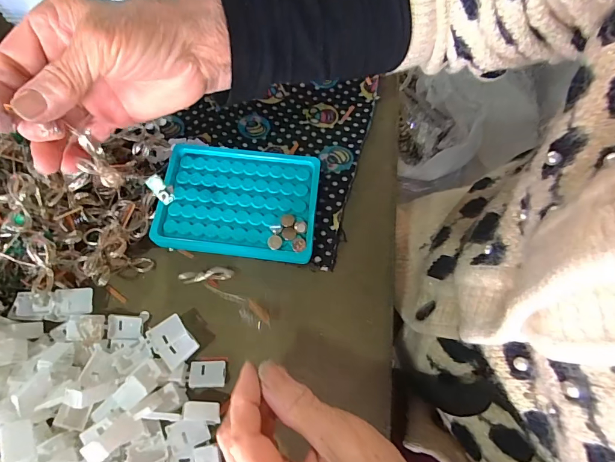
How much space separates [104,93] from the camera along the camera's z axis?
244mm

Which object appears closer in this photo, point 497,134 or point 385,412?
point 385,412

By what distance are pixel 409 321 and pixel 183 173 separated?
24.2 cm

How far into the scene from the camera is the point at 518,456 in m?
0.30

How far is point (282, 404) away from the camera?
0.21 m

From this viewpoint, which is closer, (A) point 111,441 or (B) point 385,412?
(A) point 111,441

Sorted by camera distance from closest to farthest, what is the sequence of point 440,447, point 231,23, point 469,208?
point 231,23 → point 440,447 → point 469,208

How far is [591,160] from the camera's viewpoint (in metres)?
0.21

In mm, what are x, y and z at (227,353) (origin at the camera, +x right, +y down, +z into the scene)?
(-64, 97, 297)

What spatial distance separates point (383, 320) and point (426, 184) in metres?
0.86

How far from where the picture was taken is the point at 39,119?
194 millimetres

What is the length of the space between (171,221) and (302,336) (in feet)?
0.47

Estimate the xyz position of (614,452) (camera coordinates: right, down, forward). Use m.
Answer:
(0.133, 0.097, 0.178)

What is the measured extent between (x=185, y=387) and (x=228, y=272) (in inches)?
3.67

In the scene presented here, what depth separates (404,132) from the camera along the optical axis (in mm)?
1054

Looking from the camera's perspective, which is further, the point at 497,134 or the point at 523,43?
the point at 497,134

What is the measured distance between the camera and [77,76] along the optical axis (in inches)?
7.74

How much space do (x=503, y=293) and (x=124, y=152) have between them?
32.9cm

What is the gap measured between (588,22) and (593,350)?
0.19m

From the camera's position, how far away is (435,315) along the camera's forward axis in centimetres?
33.7

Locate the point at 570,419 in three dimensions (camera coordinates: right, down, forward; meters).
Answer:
(0.125, 0.091, 0.194)

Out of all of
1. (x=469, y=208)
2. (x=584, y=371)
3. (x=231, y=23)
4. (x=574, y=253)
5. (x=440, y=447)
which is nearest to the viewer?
(x=574, y=253)

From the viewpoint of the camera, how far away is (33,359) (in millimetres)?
267
